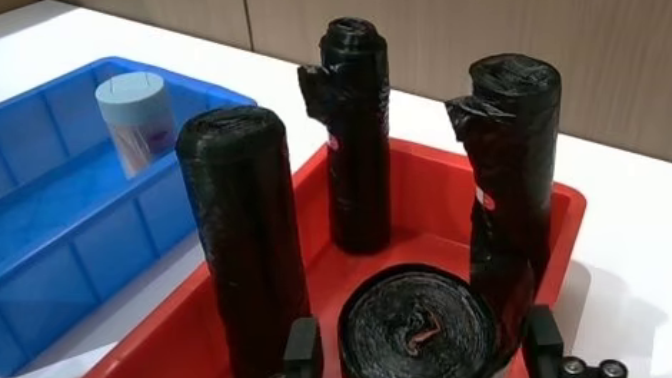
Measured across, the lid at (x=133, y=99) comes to 0.05m.
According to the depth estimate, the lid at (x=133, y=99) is 0.41m from the camera.
